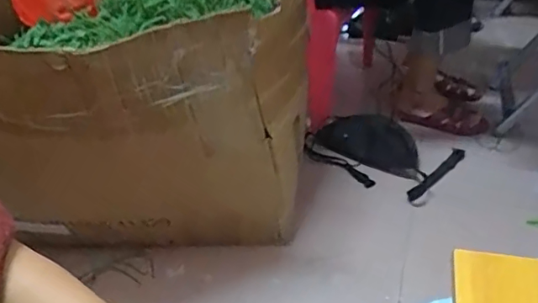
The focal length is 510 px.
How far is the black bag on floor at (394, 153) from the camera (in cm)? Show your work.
Opposite edges: (320, 127), (441, 179)
Physical size ≈ 35.4 cm
Apparent size = sqrt((441 - 320)^2 + (179 - 127)^2) = 132 px
Distance from the camera = focal length * physical size / apparent size = 510 * 35.4 / 132 = 136.8 cm
